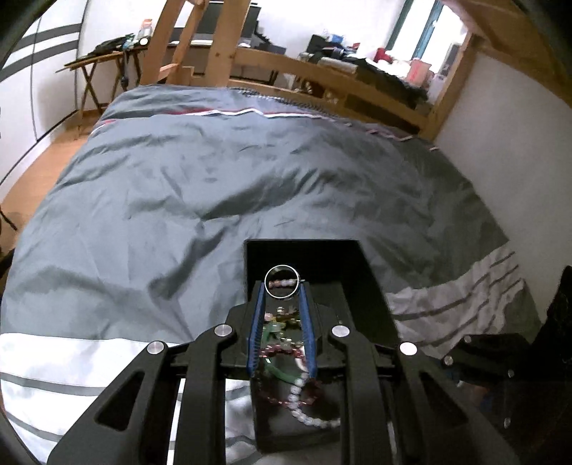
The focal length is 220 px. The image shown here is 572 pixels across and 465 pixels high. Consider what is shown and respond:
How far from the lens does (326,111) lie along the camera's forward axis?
2.660 ft

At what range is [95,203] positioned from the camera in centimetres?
20.3

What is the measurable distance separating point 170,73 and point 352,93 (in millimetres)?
723

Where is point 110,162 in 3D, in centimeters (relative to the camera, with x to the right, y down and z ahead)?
(-27.8, -12.1, 25.6)

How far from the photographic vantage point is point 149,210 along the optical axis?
8.93 inches

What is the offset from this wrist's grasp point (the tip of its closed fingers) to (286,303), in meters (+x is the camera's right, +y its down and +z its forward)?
(0.003, 0.034, 0.094)

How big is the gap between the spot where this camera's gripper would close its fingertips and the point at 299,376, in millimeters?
95

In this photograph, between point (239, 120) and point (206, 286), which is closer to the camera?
point (206, 286)

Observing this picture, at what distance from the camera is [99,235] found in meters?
0.177

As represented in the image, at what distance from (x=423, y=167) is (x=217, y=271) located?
0.745 metres

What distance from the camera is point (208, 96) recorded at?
0.444 meters

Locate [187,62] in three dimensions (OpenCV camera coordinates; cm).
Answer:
(-81.3, -149.0, 128.7)

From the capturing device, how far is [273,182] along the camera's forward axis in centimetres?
31.2

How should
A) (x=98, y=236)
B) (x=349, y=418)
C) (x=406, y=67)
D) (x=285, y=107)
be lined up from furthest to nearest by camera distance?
(x=406, y=67) > (x=285, y=107) > (x=98, y=236) > (x=349, y=418)

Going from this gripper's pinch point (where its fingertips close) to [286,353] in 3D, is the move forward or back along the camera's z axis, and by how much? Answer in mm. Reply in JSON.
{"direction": "forward", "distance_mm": 50}

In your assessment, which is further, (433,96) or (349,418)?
(433,96)

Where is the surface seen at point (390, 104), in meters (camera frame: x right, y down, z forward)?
(0.500, -0.624, 0.810)

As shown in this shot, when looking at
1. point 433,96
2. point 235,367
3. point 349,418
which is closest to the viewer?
point 349,418

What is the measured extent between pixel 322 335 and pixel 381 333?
12.4 cm

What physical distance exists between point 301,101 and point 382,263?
2.495 feet

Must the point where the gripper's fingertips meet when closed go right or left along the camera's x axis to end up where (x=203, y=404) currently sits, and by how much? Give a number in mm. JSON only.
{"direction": "left", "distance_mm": 21}

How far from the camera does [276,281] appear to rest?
0.237m

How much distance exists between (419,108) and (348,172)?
94.0 centimetres

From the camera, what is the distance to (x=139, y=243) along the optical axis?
19.1 cm

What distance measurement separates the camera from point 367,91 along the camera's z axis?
2.490 feet

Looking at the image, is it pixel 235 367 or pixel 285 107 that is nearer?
pixel 235 367

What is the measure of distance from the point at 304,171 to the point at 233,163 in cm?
11.4
